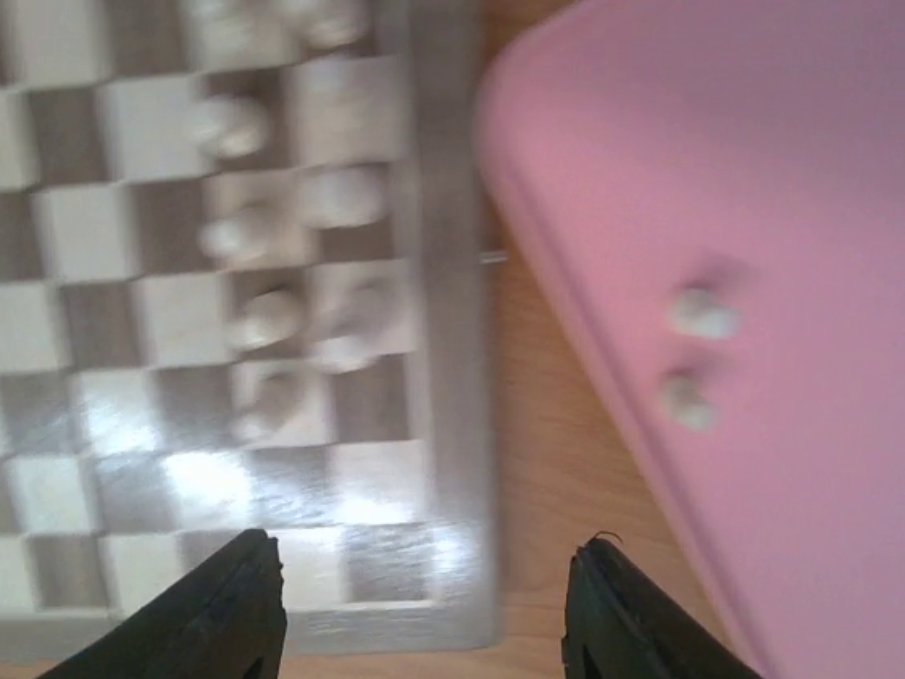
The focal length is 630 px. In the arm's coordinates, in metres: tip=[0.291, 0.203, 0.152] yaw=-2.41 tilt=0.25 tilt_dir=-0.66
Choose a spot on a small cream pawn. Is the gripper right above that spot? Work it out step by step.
Small cream pawn: pixel (271, 316)
Spot straight below the gripper: (451, 378)
Gap right in the picture ≈ -0.054 m
Gap up in the picture ≈ 0.022 m
Picture right, in the arm's axes = (cos(yaw), sin(yaw)) = (cos(-2.41), sin(-2.41)) = (-0.744, -0.668)
Picture up, in the arm's axes = (-sin(yaw), cos(yaw)) = (0.668, -0.744)
Move = gap right * picture right + gap up * picture up = -0.054 * (-0.744, -0.668) + 0.022 * (0.668, -0.744) = (0.055, 0.020) m
New position = tip + move = (0.291, 0.203) + (0.055, 0.020) = (0.346, 0.223) m
Distance to move = sqrt(0.055^2 + 0.020^2) = 0.059 m
Lined up (within 0.02 m)? 0.059 >= 0.02, so no
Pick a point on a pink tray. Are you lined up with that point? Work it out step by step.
Pink tray: pixel (720, 126)
Spot straight below the gripper: (451, 378)
Gap right in the picture ≈ 0.088 m
Gap up in the picture ≈ 0.083 m
Picture right, in the arm's axes = (cos(yaw), sin(yaw)) = (cos(-2.41), sin(-2.41)) = (-0.744, -0.668)
Picture up, in the arm's axes = (-sin(yaw), cos(yaw)) = (0.668, -0.744)
Move = gap right * picture right + gap up * picture up = 0.088 * (-0.744, -0.668) + 0.083 * (0.668, -0.744) = (-0.010, -0.121) m
New position = tip + move = (0.291, 0.203) + (-0.010, -0.121) = (0.281, 0.082) m
Distance to move = sqrt((-0.010)^2 + (-0.121)^2) = 0.121 m
Lined up (within 0.02 m)? 0.121 >= 0.02, so no
